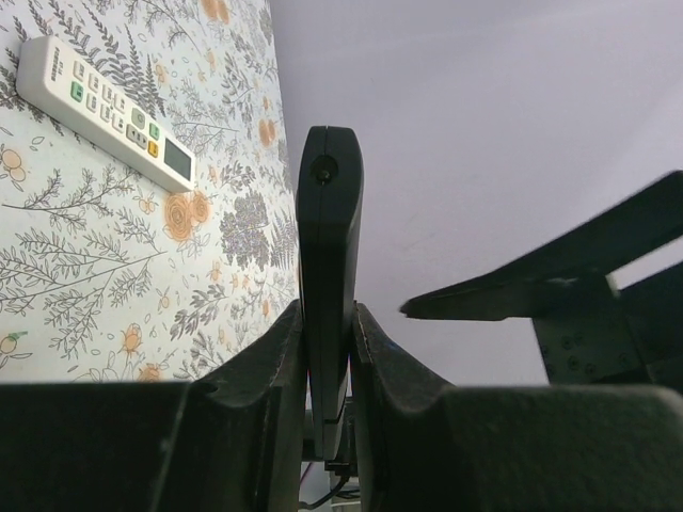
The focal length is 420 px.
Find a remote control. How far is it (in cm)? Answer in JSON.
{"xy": [58, 82], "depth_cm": 22.1}
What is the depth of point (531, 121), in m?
0.688
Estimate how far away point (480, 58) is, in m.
0.688
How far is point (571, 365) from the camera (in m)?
0.191
